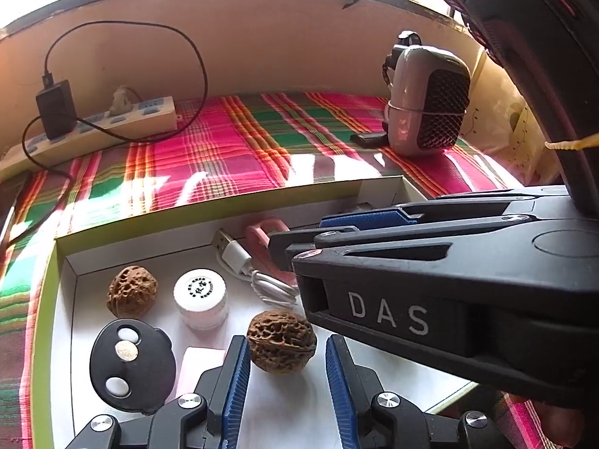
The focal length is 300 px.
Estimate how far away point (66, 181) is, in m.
0.238
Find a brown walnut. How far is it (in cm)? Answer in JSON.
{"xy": [282, 341], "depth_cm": 11.9}
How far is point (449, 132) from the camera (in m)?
0.286
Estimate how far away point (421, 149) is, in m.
0.287
